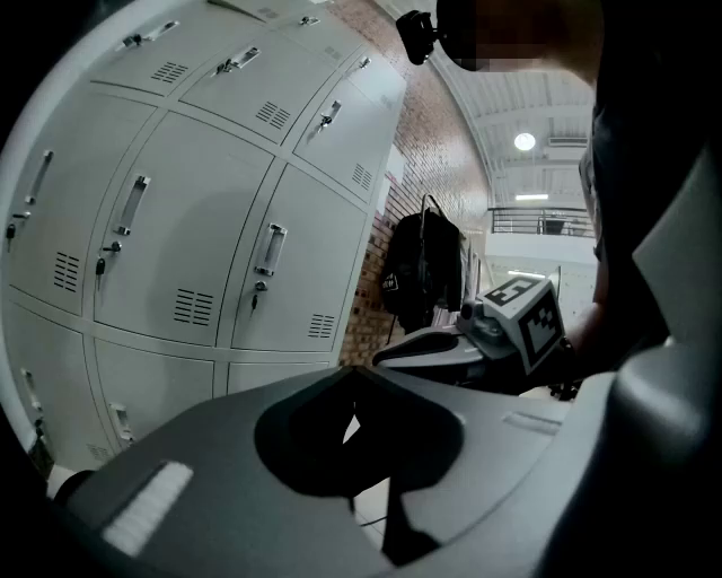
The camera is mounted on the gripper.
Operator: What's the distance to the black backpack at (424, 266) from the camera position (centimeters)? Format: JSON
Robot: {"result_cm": 101.1}
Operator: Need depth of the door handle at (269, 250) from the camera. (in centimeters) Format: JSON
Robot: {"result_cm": 31.8}
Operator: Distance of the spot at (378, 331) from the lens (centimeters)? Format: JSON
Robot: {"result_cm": 127.3}
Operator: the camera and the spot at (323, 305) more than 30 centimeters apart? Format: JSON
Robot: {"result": true}
